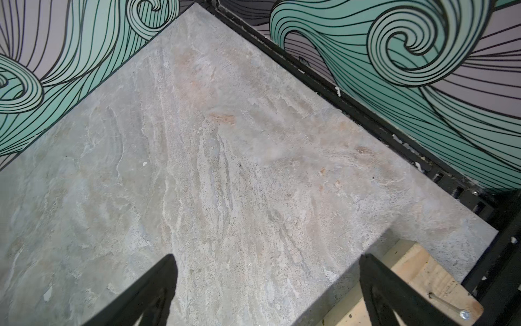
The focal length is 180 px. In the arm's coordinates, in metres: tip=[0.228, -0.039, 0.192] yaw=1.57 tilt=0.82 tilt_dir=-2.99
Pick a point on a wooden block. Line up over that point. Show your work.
Wooden block: at (407, 259)
Where the gripper would land: (285, 244)
Offset right in the picture ≈ 0.147 m
Offset up in the picture ≈ -0.012 m
Picture right, in the arm's axes = (cos(yaw), sin(yaw)) = (cos(1.57), sin(1.57)) = (0.001, 1.000)
Picture up, in the arm's axes = (-sin(yaw), cos(yaw)) = (-1.000, 0.001)
Move = offset right × picture right + offset up × picture up = 0.147 × (0.001, 1.000) + (-0.012) × (-1.000, 0.001) = (0.012, 0.147) m
Goal = tip + move = (0.228, -0.039) + (0.012, 0.147) = (0.240, 0.108) m
Distance to move = √(0.012² + 0.147²) = 0.147 m
Lined up before the move (within 0.02 m)? 0.147 ≥ 0.02, so no
